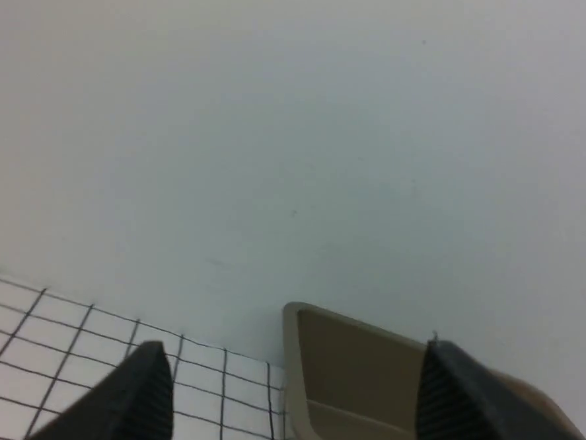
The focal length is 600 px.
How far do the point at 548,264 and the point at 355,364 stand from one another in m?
0.233

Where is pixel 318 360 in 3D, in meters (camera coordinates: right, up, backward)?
(0.025, -0.142, -0.596)

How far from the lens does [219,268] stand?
0.610 metres

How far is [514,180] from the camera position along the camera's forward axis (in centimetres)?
60.1

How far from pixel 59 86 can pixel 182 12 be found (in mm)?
130

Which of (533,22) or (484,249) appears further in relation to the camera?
(484,249)

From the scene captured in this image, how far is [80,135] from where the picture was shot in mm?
555

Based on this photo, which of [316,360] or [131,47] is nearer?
[131,47]

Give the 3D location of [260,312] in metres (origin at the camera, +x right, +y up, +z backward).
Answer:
(-0.034, -0.098, -0.630)

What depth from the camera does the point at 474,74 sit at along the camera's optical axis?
56.1 cm

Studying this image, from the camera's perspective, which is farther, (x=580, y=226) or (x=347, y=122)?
(x=580, y=226)

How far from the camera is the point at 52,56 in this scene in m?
0.530

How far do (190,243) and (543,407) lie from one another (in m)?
0.393

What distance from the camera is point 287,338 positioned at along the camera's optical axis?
516 millimetres

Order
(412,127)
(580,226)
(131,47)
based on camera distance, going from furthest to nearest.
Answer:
(580,226), (412,127), (131,47)

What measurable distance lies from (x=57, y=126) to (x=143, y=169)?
0.084m

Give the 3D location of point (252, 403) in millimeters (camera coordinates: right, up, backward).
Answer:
(-39, -177, -569)

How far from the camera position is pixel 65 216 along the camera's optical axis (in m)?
0.580

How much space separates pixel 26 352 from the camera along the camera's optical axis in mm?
507

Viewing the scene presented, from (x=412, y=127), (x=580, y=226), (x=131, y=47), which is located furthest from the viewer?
(x=580, y=226)

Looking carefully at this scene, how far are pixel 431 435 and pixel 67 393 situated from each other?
0.435 m

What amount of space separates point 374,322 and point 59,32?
0.419 m

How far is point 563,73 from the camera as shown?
566mm
